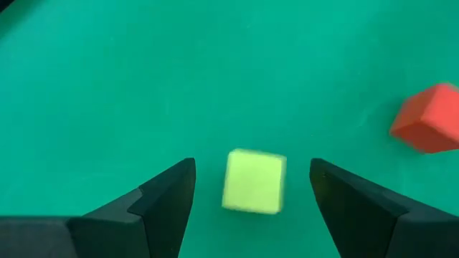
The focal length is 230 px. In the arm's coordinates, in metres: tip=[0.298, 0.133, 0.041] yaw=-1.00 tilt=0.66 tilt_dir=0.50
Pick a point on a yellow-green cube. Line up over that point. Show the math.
Yellow-green cube: at (252, 181)
Spot straight below the gripper: (248, 176)
Offset right in the picture: about 0.003 m
Offset up in the picture: about -0.003 m
Picture right, in the arm's axes = (cos(yaw), sin(yaw)) = (cos(-1.00), sin(-1.00)) = (0.540, -0.841)
Picture up, in the arm's axes = (-sin(yaw), cos(yaw)) = (0.841, 0.540)
Move = offset right * picture right + offset up * picture up = 0.003 * (0.540, -0.841) + (-0.003) * (0.841, 0.540) = (-0.001, -0.004) m
New position = tip + move = (0.298, 0.133) + (-0.001, -0.004) = (0.297, 0.129) m
Distance to move = sqrt((-0.001)^2 + (-0.004)^2) = 0.004 m
Lined up before moving (within 0.02 m)? 0.004 < 0.02, so yes
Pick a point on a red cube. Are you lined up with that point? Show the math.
Red cube: at (429, 117)
Spot straight below the gripper: (248, 176)
Offset right in the picture: about 0.104 m
Offset up in the picture: about 0.032 m
Picture right, in the arm's axes = (cos(yaw), sin(yaw)) = (cos(-1.00), sin(-1.00)) = (0.540, -0.841)
Picture up, in the arm's axes = (-sin(yaw), cos(yaw)) = (0.841, 0.540)
Move = offset right * picture right + offset up * picture up = 0.104 * (0.540, -0.841) + 0.032 * (0.841, 0.540) = (0.083, -0.070) m
New position = tip + move = (0.298, 0.133) + (0.083, -0.070) = (0.381, 0.063) m
Distance to move = sqrt(0.083^2 + (-0.070)^2) = 0.109 m
Lined up (within 0.02 m)? 0.109 >= 0.02, so no
